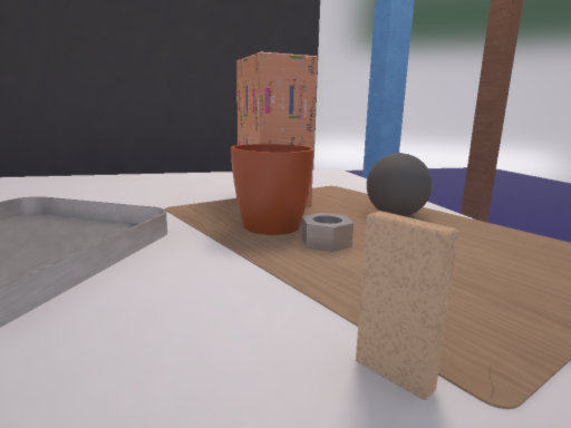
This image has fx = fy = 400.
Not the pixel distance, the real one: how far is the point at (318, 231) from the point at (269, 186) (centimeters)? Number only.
5.6
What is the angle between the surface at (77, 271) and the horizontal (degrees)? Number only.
90
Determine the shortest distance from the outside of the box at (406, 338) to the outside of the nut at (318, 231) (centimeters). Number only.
13.2
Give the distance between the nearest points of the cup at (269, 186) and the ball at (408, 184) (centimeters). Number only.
7.1
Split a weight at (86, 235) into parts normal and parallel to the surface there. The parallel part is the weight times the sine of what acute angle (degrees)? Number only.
0
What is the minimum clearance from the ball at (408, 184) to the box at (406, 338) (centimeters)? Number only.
22.6
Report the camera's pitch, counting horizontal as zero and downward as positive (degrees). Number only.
15
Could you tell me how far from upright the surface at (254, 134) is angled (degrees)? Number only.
0
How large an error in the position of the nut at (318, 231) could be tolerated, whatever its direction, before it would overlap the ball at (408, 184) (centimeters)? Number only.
7.0
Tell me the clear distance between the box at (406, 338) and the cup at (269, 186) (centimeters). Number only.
16.7
